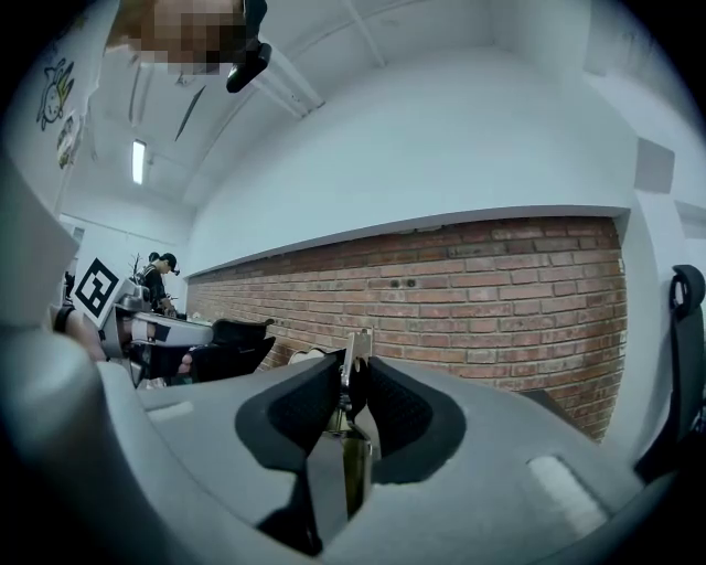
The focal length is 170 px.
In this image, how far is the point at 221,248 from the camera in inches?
58.09

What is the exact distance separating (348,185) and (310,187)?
0.27 meters

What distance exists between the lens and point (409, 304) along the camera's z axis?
0.66 metres

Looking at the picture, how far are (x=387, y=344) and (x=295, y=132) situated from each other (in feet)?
5.74

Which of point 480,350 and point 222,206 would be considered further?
point 222,206

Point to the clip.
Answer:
(355, 352)

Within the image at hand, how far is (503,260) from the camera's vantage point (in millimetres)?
507

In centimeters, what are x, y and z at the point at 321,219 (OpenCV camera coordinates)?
(-15.9, -29.4, 79.5)

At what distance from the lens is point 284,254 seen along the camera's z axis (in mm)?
1106

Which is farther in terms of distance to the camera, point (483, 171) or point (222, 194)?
point (222, 194)

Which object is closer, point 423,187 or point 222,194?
point 423,187

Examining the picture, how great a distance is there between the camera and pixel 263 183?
1209mm

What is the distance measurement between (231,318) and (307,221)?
132.6cm

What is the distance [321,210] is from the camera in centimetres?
80.5

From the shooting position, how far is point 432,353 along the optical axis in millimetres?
587

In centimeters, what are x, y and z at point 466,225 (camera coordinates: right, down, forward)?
(46.0, -21.4, 59.2)

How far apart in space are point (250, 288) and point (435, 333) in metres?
1.38

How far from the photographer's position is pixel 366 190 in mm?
691
